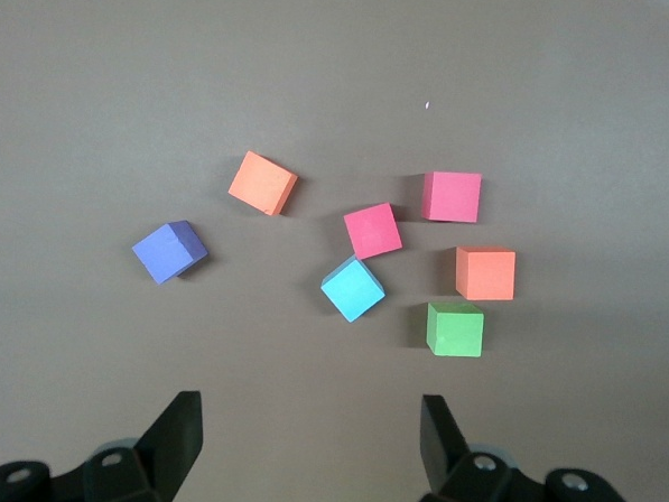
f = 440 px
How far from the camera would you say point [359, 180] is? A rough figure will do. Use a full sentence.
The range from the camera to point [359, 180] is 24 in.
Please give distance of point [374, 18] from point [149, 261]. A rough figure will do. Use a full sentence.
The 3D distance between point [374, 18] and point [149, 261] comes to 17 in.
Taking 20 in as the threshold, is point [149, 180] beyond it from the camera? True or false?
true
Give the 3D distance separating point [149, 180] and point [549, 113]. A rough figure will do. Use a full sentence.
A straight line from point [149, 180] to point [549, 113] would be 22 in long.
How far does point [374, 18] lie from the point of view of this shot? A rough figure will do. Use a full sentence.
Point [374, 18] lies at roughly 23 in from the camera.
